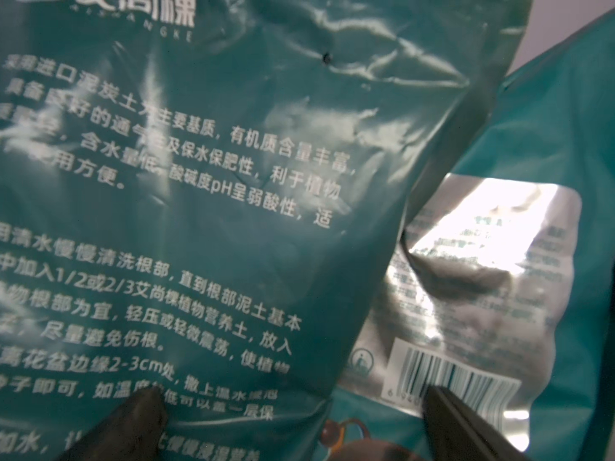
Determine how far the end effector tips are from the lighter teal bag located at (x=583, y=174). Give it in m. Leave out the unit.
0.120
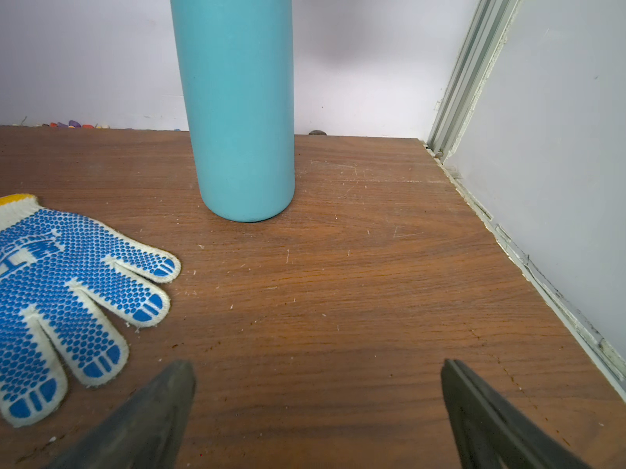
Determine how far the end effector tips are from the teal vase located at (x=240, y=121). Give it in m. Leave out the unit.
0.179
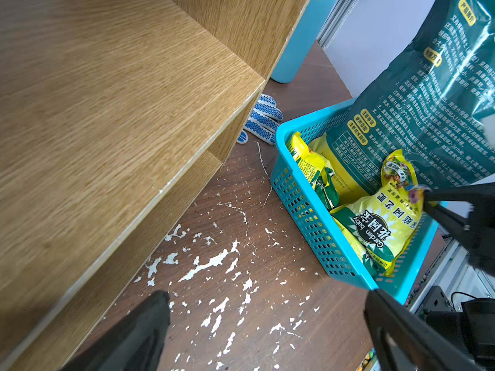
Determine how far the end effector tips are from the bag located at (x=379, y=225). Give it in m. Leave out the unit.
0.244
